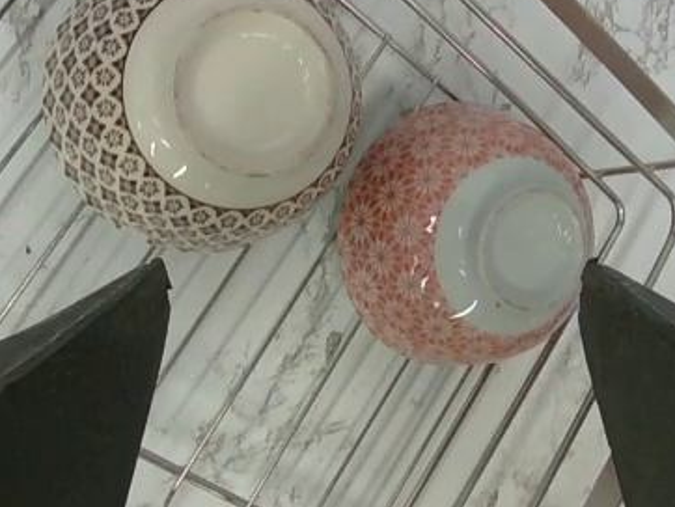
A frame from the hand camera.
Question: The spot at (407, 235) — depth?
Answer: It's roughly 278 mm from the lens.

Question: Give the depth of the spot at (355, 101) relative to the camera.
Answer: 255 mm, roughly.

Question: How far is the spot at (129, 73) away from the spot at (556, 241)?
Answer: Approximately 164 mm.

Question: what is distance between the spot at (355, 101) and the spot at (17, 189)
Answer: Close to 135 mm.

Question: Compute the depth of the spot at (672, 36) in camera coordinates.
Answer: Estimated at 389 mm.

